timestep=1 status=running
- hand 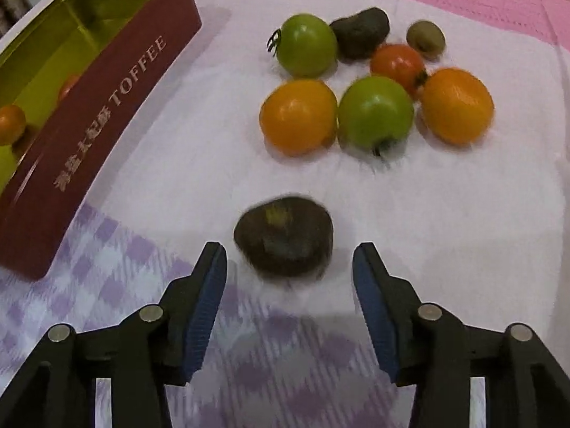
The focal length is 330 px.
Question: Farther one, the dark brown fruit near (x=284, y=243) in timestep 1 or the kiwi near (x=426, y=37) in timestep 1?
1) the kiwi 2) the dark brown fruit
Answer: 1

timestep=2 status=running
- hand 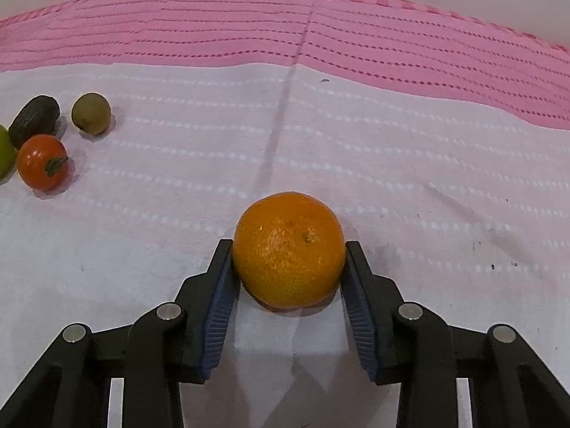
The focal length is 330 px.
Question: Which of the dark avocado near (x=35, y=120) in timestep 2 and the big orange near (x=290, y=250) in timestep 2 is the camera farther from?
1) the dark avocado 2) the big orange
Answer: 1

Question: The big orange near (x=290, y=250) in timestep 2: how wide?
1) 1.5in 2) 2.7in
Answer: 1

